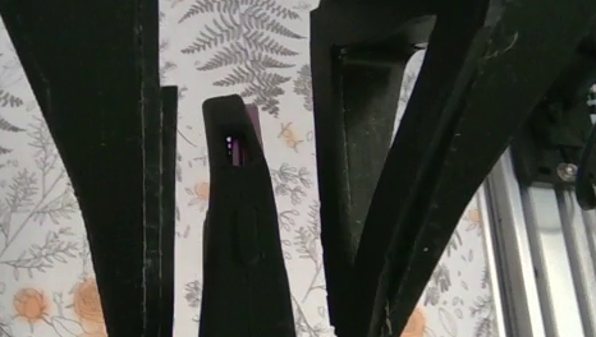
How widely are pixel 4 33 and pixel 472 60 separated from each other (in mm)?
408

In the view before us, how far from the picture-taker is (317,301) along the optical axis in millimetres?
366

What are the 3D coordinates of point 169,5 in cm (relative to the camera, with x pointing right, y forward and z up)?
(-10.4, 44.6, 13.1)

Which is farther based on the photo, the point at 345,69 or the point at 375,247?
the point at 345,69

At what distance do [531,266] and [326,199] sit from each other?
0.35m

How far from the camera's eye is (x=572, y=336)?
0.40 m

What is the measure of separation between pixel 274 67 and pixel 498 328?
0.25 metres

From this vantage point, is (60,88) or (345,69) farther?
(345,69)

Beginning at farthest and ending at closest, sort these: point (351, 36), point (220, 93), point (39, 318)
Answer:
1. point (220, 93)
2. point (39, 318)
3. point (351, 36)

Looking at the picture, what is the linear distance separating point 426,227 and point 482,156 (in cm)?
1.4

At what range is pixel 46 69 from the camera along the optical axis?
2.41 inches

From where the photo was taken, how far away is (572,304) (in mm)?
411

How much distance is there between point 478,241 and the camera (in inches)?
16.46

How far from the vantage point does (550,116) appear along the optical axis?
1.516ft

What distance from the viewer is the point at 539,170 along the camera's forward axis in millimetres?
448

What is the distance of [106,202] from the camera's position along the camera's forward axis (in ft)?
0.23

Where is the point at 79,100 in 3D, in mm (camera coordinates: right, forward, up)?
(-26, 63, 8)

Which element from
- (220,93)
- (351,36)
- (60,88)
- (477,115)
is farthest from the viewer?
(220,93)

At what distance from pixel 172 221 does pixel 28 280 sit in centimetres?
29.1

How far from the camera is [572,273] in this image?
42.5 centimetres

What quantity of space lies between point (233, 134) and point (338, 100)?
2.8cm

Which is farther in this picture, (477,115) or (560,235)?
(560,235)

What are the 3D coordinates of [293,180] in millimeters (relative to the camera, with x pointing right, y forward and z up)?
(-4, 402, -9)
